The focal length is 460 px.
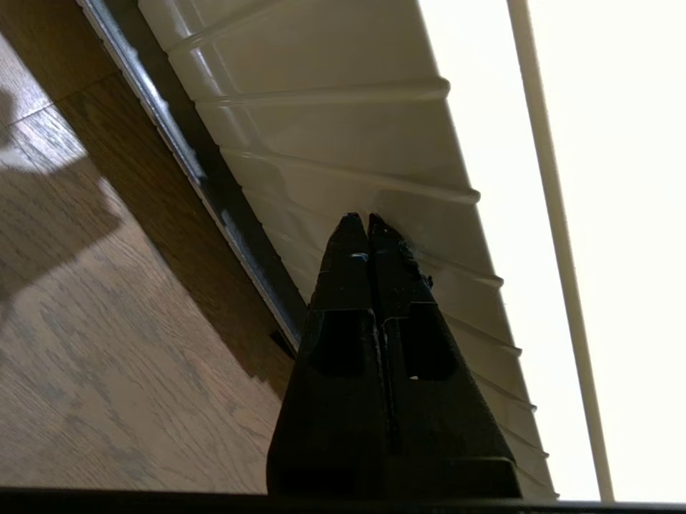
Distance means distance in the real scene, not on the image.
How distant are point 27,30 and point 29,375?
1.026 feet

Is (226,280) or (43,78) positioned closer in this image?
(43,78)

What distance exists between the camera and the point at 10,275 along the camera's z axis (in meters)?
0.40

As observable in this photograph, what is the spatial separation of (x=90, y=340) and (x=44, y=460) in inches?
5.40

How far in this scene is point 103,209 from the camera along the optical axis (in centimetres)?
42.4

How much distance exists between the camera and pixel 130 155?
1.394 feet

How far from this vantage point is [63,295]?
424 mm

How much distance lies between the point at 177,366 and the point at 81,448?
5.05 inches

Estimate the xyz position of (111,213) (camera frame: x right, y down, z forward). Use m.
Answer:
(-0.223, -0.043, 0.428)

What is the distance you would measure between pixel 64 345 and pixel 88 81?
253mm

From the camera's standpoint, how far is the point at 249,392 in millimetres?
566

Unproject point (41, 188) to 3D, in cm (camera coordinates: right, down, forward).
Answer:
(-27.0, -6.1, 39.2)

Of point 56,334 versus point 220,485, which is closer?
point 56,334

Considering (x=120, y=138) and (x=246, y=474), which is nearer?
(x=120, y=138)

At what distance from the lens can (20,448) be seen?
1.435 ft

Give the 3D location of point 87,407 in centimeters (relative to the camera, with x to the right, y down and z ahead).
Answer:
(-26.8, 15.7, 46.3)

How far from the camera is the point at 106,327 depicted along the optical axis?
45.3 centimetres

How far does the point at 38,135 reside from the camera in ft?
1.25

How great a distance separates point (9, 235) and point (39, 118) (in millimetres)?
106

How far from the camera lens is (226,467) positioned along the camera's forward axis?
57.9cm

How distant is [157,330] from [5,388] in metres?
0.15
